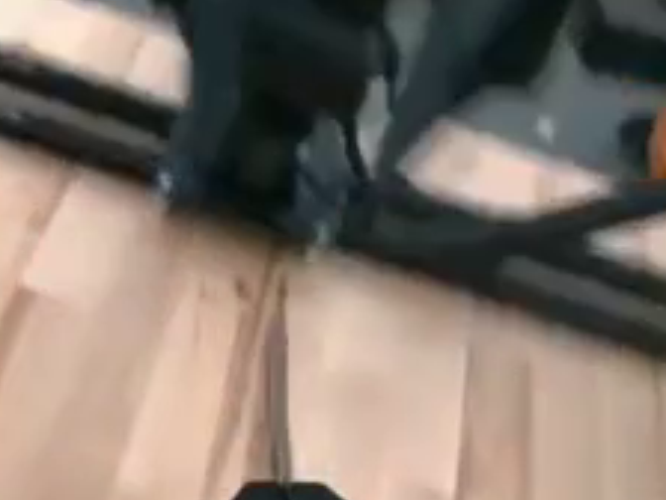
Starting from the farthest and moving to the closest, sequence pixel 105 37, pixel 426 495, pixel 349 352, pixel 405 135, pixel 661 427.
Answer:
pixel 105 37 > pixel 661 427 > pixel 349 352 > pixel 426 495 > pixel 405 135

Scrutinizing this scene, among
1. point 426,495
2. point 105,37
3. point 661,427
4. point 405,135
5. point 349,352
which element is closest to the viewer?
point 405,135

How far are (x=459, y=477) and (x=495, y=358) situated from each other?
0.345 feet

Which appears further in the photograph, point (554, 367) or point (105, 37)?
point (105, 37)

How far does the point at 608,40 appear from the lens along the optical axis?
0.852 feet

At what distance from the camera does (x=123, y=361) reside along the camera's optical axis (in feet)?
1.762

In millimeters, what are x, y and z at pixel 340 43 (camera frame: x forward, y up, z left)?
(560, 114, -2)

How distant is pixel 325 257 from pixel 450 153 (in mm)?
166

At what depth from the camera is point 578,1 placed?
0.233 m

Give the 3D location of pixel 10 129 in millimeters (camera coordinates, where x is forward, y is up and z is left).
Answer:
(631, 81, 215)

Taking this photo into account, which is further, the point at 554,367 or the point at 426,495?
the point at 554,367

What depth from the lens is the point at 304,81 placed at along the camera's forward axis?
0.577 metres

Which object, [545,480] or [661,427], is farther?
[661,427]

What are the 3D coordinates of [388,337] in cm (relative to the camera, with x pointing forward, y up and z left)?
(61.9, -5.6, -3.3)

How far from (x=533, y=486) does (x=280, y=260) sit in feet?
0.693

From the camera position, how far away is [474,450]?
577mm

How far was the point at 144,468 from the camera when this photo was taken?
49.2 centimetres

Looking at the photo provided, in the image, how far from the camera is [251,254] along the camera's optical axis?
63.2 cm

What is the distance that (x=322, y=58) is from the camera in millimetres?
566

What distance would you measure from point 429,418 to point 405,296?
0.326ft

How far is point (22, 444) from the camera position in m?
0.477

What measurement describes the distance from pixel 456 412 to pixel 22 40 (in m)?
0.409

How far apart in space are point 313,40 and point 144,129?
0.162 meters
